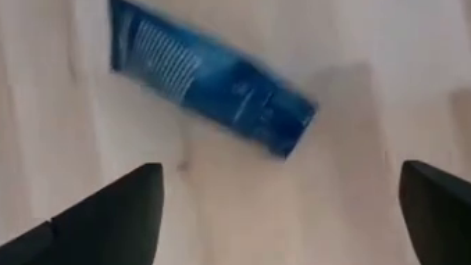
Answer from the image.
Estimate the gripper-frame move that brings the fingertips to the dark blue toiletry tube @ <175, 58>. Round it.
2 inches to the left, 0 inches up and 3 inches forward in the hand's frame.

